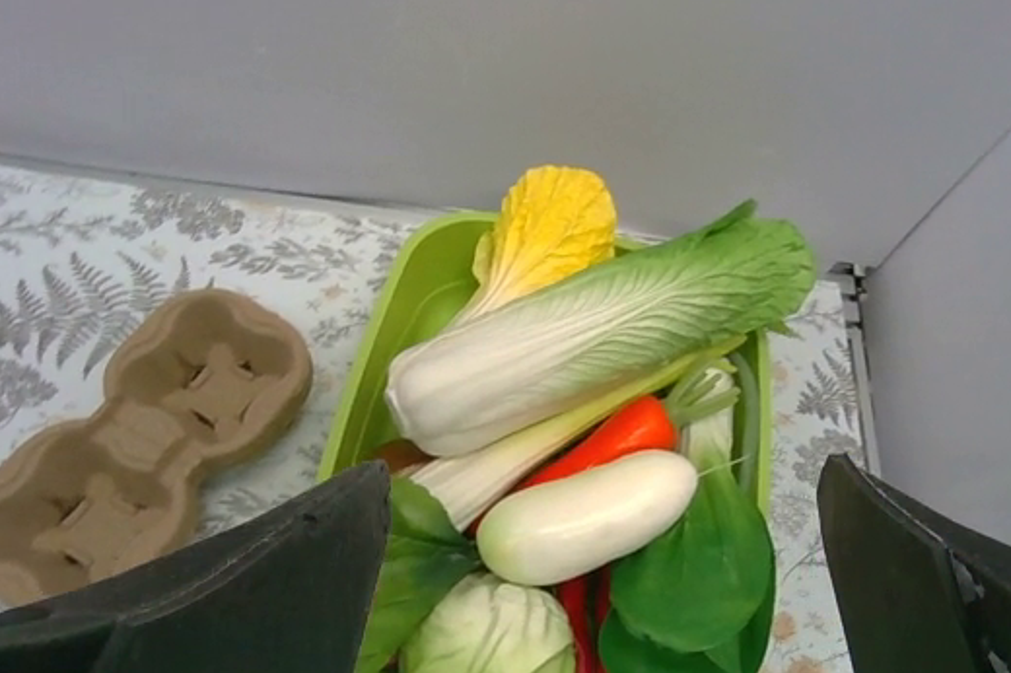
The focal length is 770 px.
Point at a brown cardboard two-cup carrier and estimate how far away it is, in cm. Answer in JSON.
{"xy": [94, 498], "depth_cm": 46.8}
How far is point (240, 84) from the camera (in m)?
0.535
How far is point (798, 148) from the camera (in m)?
0.597
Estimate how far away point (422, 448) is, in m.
0.443
